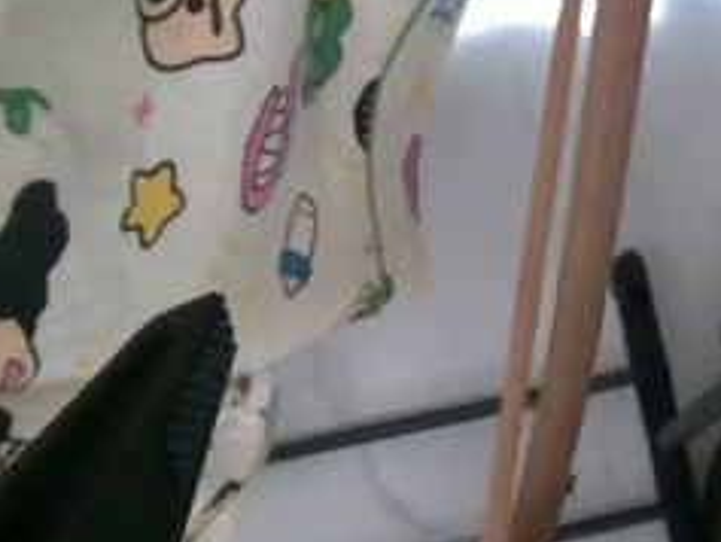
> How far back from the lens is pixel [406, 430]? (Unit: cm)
Pixel [406, 430] lies at roughly 104.5 cm from the camera.
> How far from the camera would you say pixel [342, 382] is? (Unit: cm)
The z-distance from the camera to pixel [342, 382] is 106.8 cm.
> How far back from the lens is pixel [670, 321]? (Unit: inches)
The range from the camera to pixel [670, 321] is 40.8 in.
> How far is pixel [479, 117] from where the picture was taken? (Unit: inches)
Pixel [479, 117] sits 43.5 in from the camera.
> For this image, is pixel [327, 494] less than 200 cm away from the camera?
yes
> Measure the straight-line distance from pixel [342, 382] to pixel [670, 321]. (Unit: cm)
The distance from pixel [342, 382] to pixel [670, 321] is 36.0 cm.
